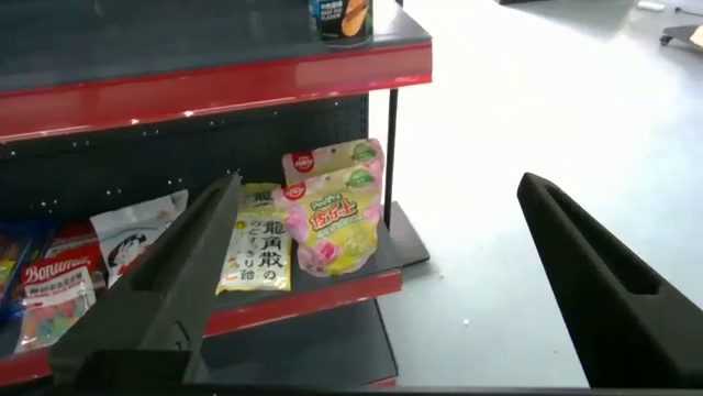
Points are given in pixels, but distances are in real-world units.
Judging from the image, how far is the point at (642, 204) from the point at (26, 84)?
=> 203.4 centimeters
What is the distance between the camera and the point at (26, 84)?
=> Somewhere near 30.6 centimeters.
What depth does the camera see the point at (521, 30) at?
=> It's about 265.3 centimeters away.
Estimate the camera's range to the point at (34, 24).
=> 43.4 centimeters or so.
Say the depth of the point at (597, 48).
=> 247.2 centimeters, roughly.
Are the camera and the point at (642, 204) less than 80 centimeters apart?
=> No.
